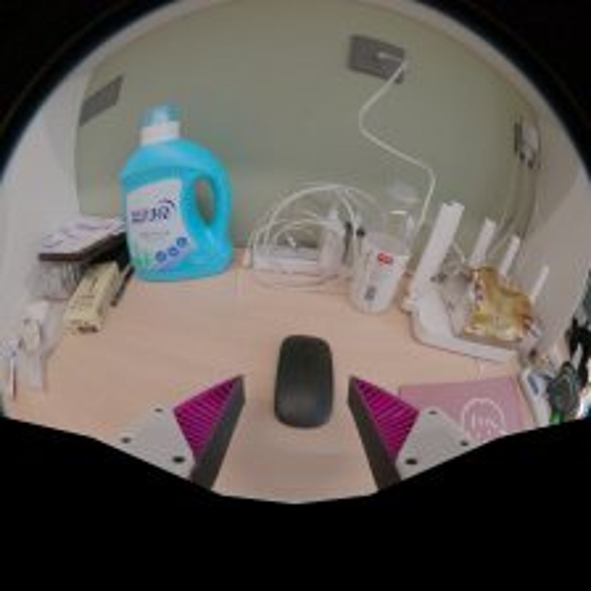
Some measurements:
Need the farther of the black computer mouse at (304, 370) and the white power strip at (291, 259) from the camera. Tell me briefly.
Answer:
The white power strip is farther.
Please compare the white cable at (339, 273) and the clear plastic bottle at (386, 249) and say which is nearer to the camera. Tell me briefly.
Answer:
The clear plastic bottle is closest.
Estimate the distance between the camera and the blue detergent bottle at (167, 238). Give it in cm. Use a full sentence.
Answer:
The camera is 29.1 centimeters from the blue detergent bottle at (167, 238).
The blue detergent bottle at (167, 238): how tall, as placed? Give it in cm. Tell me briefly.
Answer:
I'd say 24.8 centimeters.
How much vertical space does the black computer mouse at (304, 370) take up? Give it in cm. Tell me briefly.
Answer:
It stands 3.0 centimeters high.
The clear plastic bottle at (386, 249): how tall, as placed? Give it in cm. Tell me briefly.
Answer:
Its top is 17.9 centimeters up.
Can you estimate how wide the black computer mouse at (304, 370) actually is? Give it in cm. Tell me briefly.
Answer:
The black computer mouse at (304, 370): about 5.0 centimeters.
